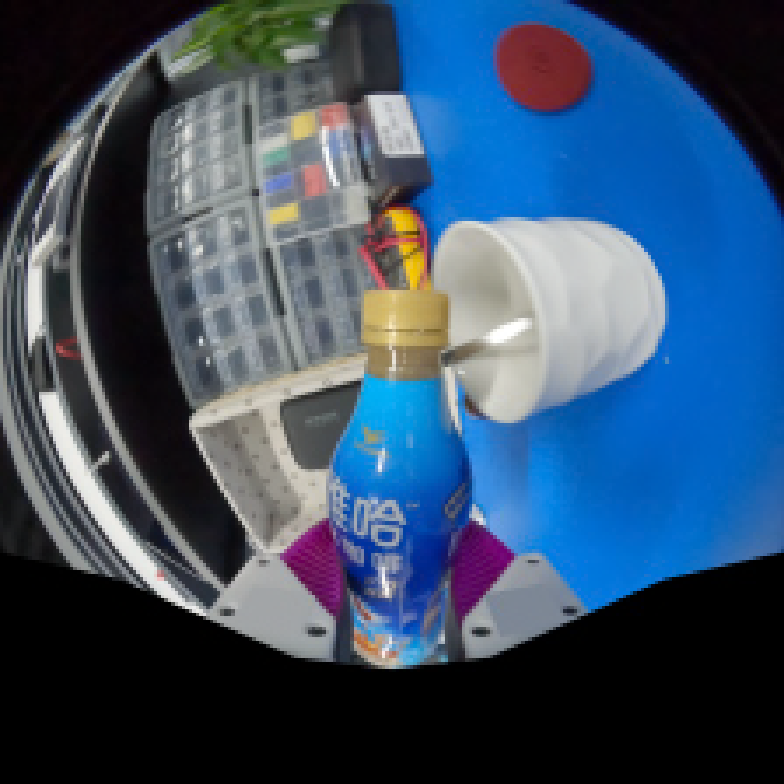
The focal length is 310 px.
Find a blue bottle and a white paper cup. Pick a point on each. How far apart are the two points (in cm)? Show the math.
Blue bottle: at (397, 488), depth ≈ 8.5 cm
White paper cup: at (593, 299), depth ≈ 8.2 cm
Difference across the image ≈ 8.7 cm
Depth difference = 8.5 - 8.2 = 0.3 cm
Distance = √(difference across the image² + depth difference²) = √(8.7² + 0.3²) = 8.7 cm
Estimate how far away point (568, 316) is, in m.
0.080
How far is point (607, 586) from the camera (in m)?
0.165
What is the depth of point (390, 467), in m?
0.086
